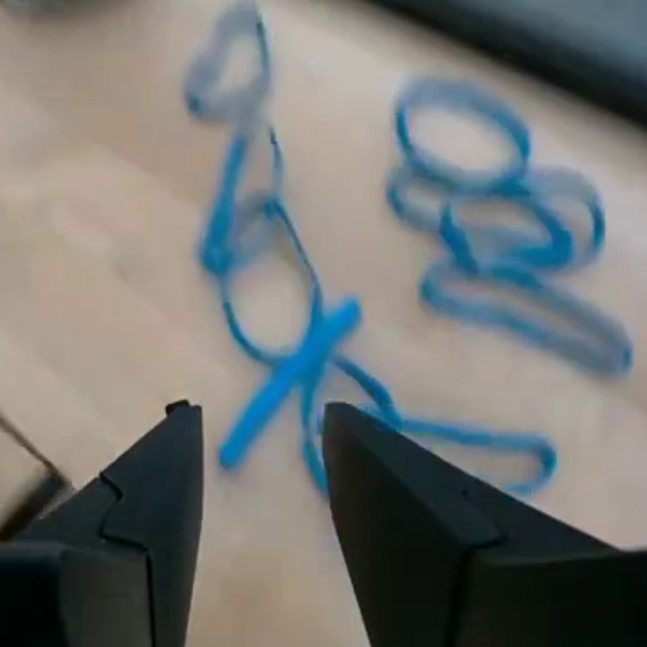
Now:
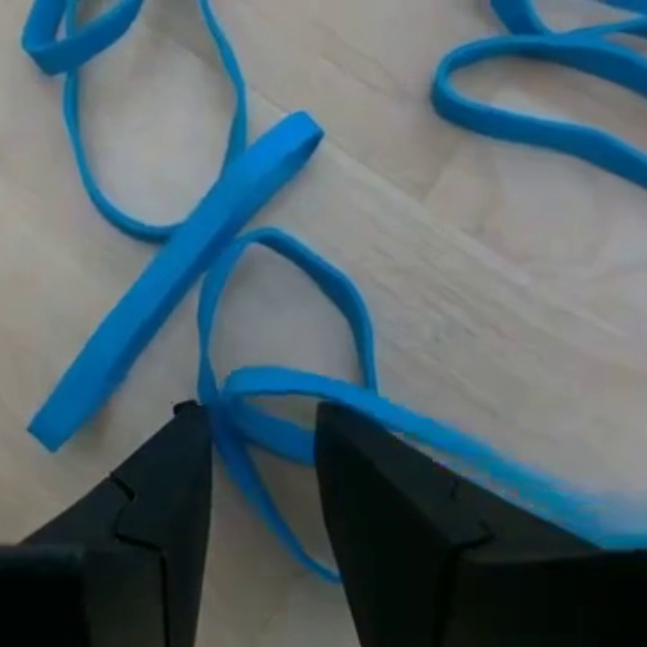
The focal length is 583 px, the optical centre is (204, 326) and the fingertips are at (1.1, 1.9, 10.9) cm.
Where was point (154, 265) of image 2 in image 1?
[278, 375]
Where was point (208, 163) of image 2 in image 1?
[301, 323]
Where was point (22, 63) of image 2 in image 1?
[190, 265]
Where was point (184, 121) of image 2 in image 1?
[286, 300]
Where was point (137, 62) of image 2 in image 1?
[259, 267]
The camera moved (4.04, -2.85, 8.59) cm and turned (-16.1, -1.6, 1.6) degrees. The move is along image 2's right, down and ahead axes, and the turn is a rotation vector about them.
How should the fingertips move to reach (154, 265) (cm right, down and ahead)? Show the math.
Match in image 1: (278, 375)
Lens distortion: small
With the camera's turn undone = (278, 375) rotated by (16.1, 1.6, -1.6) degrees = (295, 207)
Disparity in x = 295 - 154 = 141 px
Pixels from centre = 295 - 204 = 91 px
Depth = (focal length * move right - pixels from centre * move ahead) / disparity = (583 * 4.04 - 91 * 8.59) / 141 = (2355.32 - 781.69) / 141 = 1573.63 / 141 = 11.2 cm
Right of the camera = (x - centre x) * depth / focal length = (154 - 204) * 11.2 / 583 = -1.0 cm
Down from the camera = (y - centre y) * depth / focal length = (265 - 326) * 11.2 / 583 = -1.2 cm
From the fingertips = (right, down, depth) - fingertips = (-1.0, -1.2, 11.2) - (1.1, 1.9, 10.9) = (-2.1, -3.1, 0.3) cm
If I closed now, would that point be between the fingertips? no
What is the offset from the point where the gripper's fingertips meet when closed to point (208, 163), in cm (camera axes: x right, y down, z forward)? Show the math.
Match in image 1: (301, 323)
Lens distortion: small
With the camera's turn undone = (301, 323) rotated by (16.1, 1.6, -1.6) degrees = (320, 151)
Disparity in x = 320 - 208 = 112 px
Pixels from centre = 320 - 204 = 116 px
Depth = (focal length * move right - pixels from centre * move ahead) / disparity = (583 * 4.04 - 116 * 8.59) / 112 = (2355.32 - 996.44) / 112 = 1358.88 / 112 = 12.1 cm
Right of the camera = (x - centre x) * depth / focal length = (208 - 204) * 12.1 / 583 = 0.1 cm
Down from the camera = (y - centre y) * depth / focal length = (163 - 326) * 12.1 / 583 = -3.4 cm
From the fingertips = (right, down, depth) - fingertips = (0.1, -3.4, 12.1) - (1.1, 1.9, 10.9) = (-1.0, -5.3, 1.2) cm
If I closed now, would that point be between the fingertips? no
